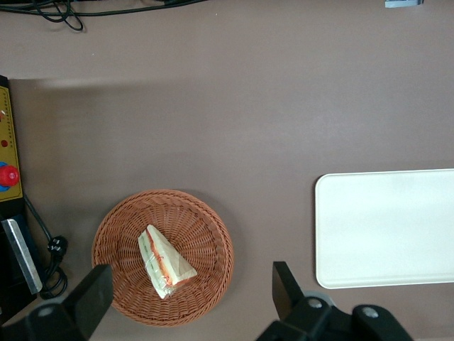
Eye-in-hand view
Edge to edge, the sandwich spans 7.0 cm.
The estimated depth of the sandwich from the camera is 52.6 cm.
